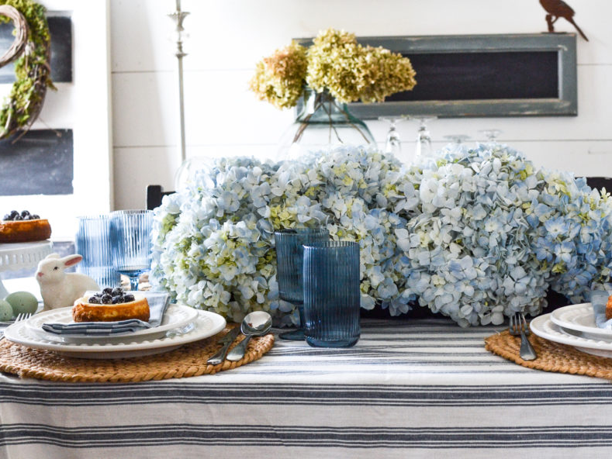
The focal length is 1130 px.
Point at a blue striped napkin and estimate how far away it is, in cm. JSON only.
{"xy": [115, 326], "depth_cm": 144.1}
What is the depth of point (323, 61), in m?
2.247
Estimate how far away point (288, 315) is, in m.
1.644
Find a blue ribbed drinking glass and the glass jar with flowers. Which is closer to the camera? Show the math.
Blue ribbed drinking glass: pixel (294, 268), depth ≈ 156.8 cm
Glass jar with flowers: pixel (330, 88), depth ≈ 228.0 cm
Compare the depths: 156.8 < 228.0
Closer: blue ribbed drinking glass
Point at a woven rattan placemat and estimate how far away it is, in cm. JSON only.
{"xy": [118, 368], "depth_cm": 140.7}
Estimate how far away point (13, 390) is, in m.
1.380
